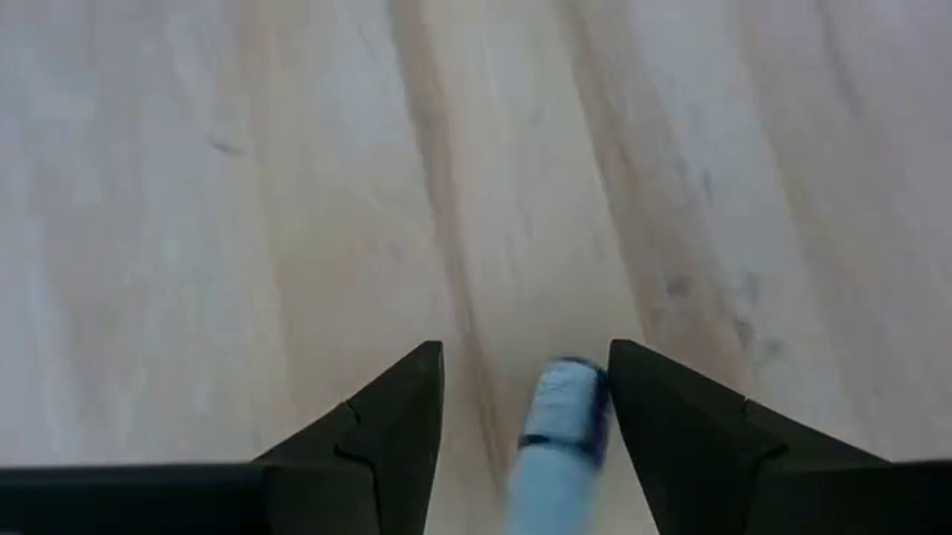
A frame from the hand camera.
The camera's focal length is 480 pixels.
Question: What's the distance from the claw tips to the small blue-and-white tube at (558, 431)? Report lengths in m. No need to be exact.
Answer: about 0.02 m

